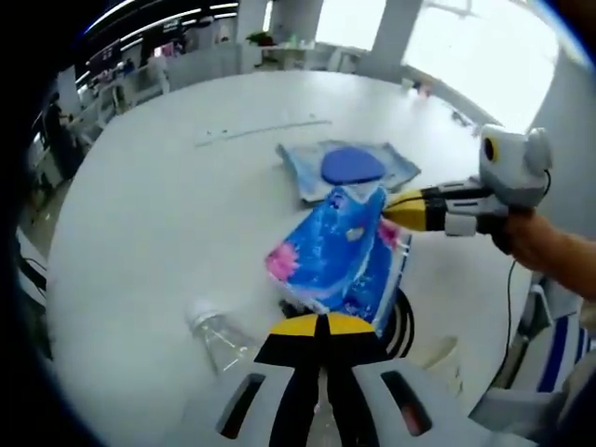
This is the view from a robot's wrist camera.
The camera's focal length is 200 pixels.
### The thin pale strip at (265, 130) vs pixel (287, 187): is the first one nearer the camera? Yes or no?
no

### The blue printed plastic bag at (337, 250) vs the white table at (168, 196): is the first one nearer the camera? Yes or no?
yes

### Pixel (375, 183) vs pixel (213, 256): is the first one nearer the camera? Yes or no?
no

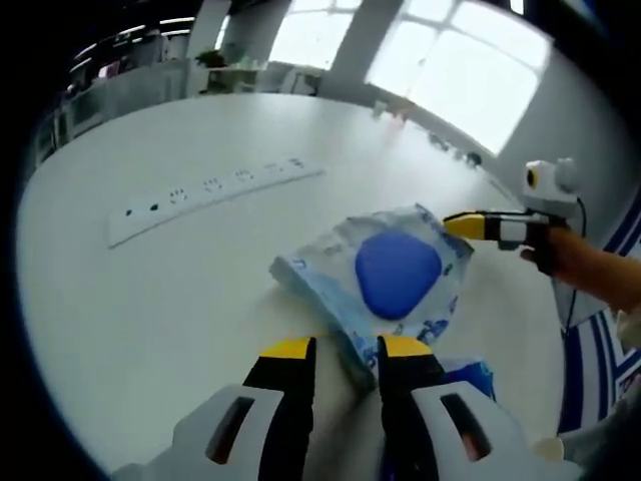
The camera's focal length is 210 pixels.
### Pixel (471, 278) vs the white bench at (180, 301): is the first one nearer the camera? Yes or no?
no

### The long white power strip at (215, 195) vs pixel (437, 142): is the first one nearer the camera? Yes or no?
yes

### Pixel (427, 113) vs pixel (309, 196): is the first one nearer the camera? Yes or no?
no

